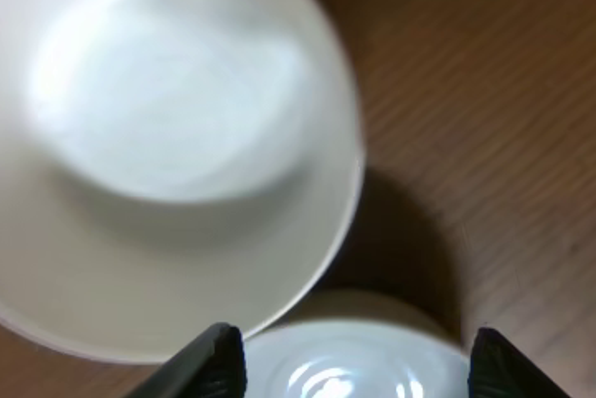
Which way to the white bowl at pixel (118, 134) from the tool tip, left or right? Left.
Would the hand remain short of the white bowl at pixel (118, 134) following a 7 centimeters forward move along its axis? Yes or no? Yes.
